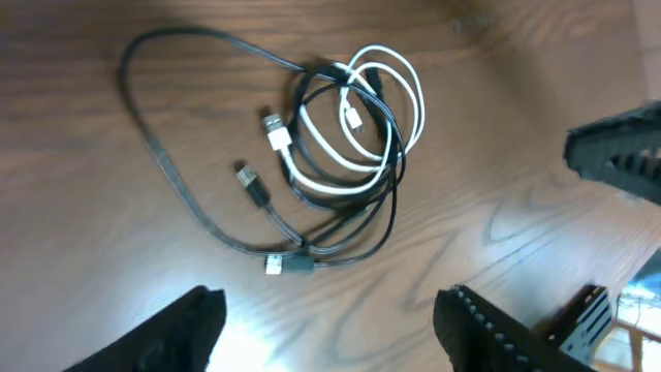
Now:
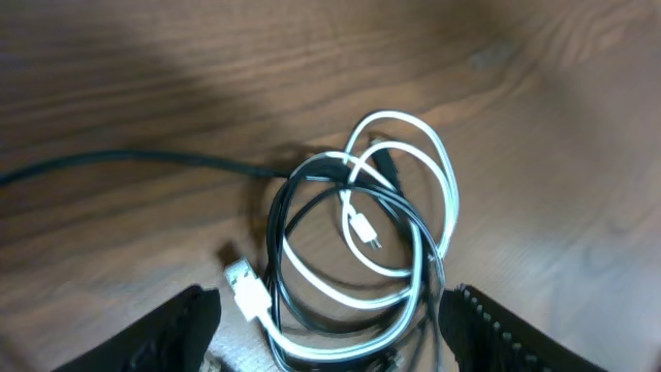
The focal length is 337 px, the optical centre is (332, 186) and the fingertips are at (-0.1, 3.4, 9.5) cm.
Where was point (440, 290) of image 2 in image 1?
[403, 175]
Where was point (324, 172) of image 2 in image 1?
[331, 73]
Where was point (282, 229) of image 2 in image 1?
[301, 100]
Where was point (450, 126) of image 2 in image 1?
[427, 69]
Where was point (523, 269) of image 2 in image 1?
[471, 184]
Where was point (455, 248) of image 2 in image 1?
[419, 153]
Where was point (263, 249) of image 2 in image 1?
[289, 113]
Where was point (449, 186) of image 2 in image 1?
[419, 106]
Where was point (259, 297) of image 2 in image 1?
[283, 137]
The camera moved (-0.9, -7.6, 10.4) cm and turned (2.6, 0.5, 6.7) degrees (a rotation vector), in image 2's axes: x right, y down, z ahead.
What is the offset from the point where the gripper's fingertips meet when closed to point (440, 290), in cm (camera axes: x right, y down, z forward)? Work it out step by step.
Same point in image 1: (403, 175)
Lens distortion: small
Corrected for the turn = (403, 175) rotated by (-2.6, -0.5, -6.7) degrees = (399, 182)
Parallax in y = 182 − 290 = -108 px
Pixels from centre = 182 − 186 = -4 px
Depth = (focal length × move down − pixels from centre × move ahead) / parallax = (337 × (-7.6) − (-4) × 10.4) / (-108) = (-2561.2 − (-41.6)) / (-108) = -2519.6 / (-108) = 23.3 cm
Right of the camera = (x − centre x) × depth / focal length = (440 − 332) × 23.3 / 337 = 7.5 cm
Down from the camera = (y − centre y) × depth / focal length = (290 − 186) × 23.3 / 337 = 7.2 cm
Offset = (right, down, depth) − fingertips = (7.5, 7.2, 23.3) − (-0.1, 3.4, 9.5) = (7.6, 3.8, 13.8) cm
Between the fingers? no
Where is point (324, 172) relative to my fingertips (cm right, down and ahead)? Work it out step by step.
Same point in image 1: (331, 73)
Lens distortion: small
Corrected for the turn = (331, 73) rotated by (-2.6, -0.5, -6.7) degrees = (316, 91)
Parallax in y = 91 − 172 = -81 px
Pixels from centre = 91 − 186 = -95 px
Depth = (focal length × move down − pixels from centre × move ahead) / parallax = (337 × (-7.6) − (-95) × 10.4) / (-81) = (-2561.2 − (-988)) / (-81) = -1573.2 / (-81) = 19.4 cm
Right of the camera = (x − centre x) × depth / focal length = (324 − 332) × 19.4 / 337 = -0.5 cm
Down from the camera = (y − centre y) × depth / focal length = (172 − 186) × 19.4 / 337 = -0.8 cm
Offset = (right, down, depth) − fingertips = (-0.5, -0.8, 19.4) − (-0.1, 3.4, 9.5) = (-0.4, -4.2, 9.9) cm
Between the fingers? no
